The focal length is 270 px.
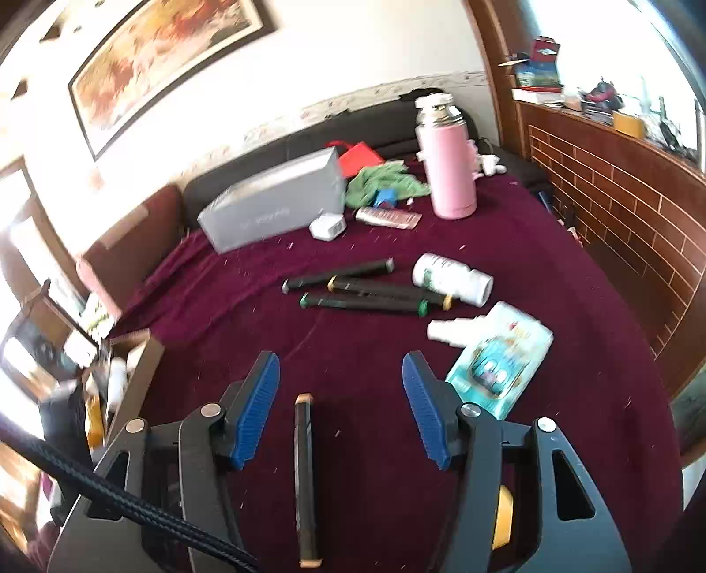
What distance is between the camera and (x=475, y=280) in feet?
0.767

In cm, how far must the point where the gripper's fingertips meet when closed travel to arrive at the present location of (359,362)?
11.9

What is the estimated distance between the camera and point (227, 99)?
1296mm

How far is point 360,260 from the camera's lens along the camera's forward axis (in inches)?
14.32

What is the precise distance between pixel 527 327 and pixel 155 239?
1.825 metres

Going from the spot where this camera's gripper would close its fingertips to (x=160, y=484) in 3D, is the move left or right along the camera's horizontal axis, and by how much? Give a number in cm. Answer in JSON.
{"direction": "left", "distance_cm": 5.4}

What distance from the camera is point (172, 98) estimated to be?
1235mm

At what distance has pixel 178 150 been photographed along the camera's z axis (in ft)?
4.892

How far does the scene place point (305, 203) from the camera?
1.525ft

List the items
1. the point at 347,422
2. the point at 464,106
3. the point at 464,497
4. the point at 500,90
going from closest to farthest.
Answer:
1. the point at 464,497
2. the point at 347,422
3. the point at 500,90
4. the point at 464,106

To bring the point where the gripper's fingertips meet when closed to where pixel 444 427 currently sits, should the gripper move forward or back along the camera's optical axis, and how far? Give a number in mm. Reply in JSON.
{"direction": "back", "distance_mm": 62}

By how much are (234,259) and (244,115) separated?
4.637 feet

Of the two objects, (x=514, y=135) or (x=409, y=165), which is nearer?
(x=409, y=165)

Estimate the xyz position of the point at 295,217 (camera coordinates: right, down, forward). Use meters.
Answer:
(-0.080, -0.132, 0.484)

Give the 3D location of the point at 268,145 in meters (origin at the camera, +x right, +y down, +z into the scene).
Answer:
(-0.415, -0.853, 1.406)

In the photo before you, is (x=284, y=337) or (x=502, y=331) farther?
(x=284, y=337)

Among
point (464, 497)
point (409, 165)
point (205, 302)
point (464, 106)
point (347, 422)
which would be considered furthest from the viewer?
point (464, 106)

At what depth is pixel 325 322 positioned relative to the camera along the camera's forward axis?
0.297m

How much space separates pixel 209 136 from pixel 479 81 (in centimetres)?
175.9

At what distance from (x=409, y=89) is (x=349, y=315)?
1576mm

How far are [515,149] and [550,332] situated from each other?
4.767ft

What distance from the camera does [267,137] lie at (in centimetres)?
148.0

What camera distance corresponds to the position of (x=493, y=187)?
1.261ft

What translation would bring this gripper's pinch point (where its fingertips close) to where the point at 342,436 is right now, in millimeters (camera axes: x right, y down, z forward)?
(2, 79, 65)

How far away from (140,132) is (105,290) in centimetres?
123.6

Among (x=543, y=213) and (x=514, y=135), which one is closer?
(x=543, y=213)

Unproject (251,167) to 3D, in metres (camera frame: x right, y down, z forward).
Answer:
(-0.507, -0.711, 1.414)
